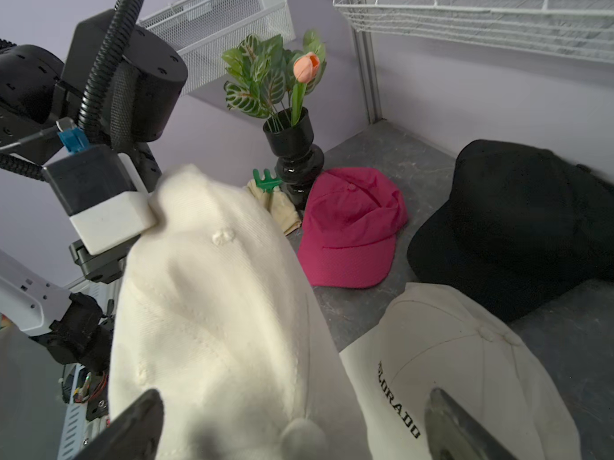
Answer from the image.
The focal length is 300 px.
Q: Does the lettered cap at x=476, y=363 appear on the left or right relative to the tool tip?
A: right
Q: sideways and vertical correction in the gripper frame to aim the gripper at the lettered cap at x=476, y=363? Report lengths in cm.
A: You'd move 16.0 cm right and 11.8 cm down.
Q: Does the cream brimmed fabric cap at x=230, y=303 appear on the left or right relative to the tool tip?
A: left
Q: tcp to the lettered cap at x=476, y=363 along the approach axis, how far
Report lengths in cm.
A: I'd say 12.6 cm.
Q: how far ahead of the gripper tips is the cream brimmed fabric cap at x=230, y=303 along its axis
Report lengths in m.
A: Close to 0.029 m.
